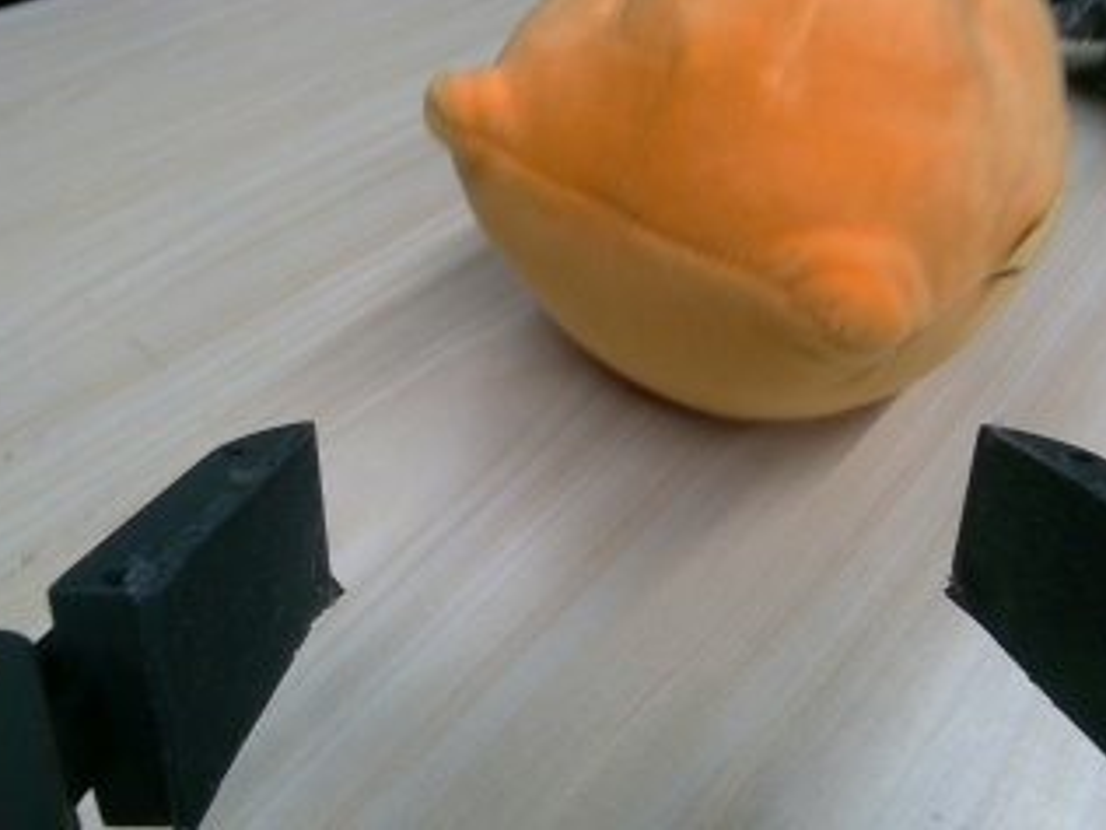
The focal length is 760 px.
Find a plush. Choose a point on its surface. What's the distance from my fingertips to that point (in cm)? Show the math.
Where the fingertips would meet: at (638, 460), depth: about 11.4 cm
Plush: at (761, 159), depth: about 12.8 cm
Ahead = object depth - fingertip depth = 12.8 - 11.4 = 1.4 cm
Right of the fingertips: about 2.2 cm
Down from the fingertips: about -5.0 cm
Straight-line distance = sqrt(ahead^2 + right^2 + down^2) = sqrt(1.4^2 + 2.2^2 + (-5.0)^2) = 5.6 cm
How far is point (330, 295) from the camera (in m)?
0.23
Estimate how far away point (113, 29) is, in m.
0.35
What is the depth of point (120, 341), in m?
0.22
